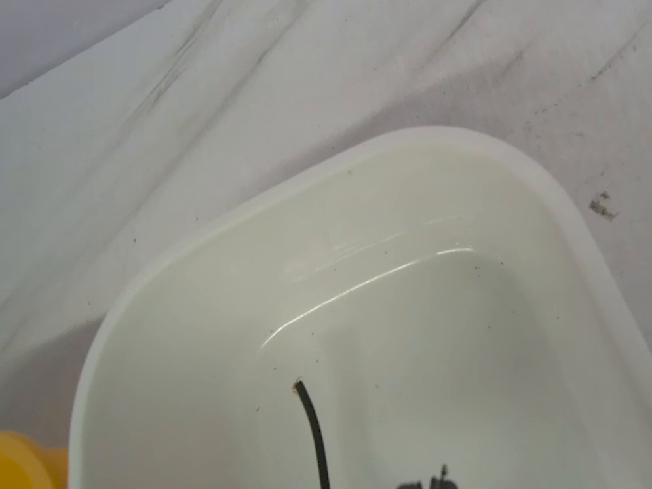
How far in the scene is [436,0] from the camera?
216 mm

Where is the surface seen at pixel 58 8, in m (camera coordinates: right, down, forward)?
(-0.180, -0.155, 0.361)

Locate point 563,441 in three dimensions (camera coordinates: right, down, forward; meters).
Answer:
(0.079, 0.062, 0.134)

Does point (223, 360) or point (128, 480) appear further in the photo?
point (223, 360)

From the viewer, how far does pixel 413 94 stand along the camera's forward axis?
20.7cm

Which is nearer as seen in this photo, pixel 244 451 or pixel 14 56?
pixel 244 451

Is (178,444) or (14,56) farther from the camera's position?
(14,56)

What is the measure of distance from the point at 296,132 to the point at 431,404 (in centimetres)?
14.4

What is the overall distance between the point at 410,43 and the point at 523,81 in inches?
2.46

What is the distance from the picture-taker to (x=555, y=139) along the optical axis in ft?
0.545

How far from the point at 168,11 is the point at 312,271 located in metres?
0.231

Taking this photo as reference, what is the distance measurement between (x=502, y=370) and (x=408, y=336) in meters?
0.038

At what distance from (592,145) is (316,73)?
0.477 ft

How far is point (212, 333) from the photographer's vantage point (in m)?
0.184

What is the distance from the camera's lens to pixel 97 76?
33.9cm

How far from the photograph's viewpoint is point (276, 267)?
17.1 cm

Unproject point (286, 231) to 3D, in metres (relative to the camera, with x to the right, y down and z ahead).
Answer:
(-0.012, -0.004, 0.156)

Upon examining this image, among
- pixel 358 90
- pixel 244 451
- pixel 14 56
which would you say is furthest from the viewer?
pixel 14 56

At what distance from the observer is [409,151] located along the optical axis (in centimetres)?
12.8

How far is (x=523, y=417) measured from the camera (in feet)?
0.467

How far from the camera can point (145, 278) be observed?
16.3 centimetres

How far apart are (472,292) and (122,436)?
128 millimetres

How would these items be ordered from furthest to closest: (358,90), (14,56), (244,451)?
(14,56), (358,90), (244,451)
